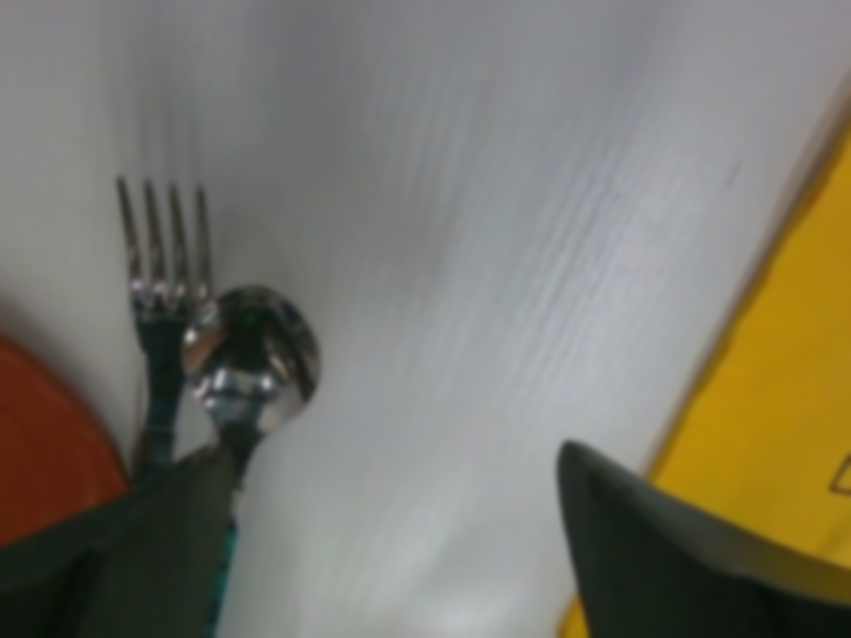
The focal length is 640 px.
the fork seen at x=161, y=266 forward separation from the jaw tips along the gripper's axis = 6.4 centimetres
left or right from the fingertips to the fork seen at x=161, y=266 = left
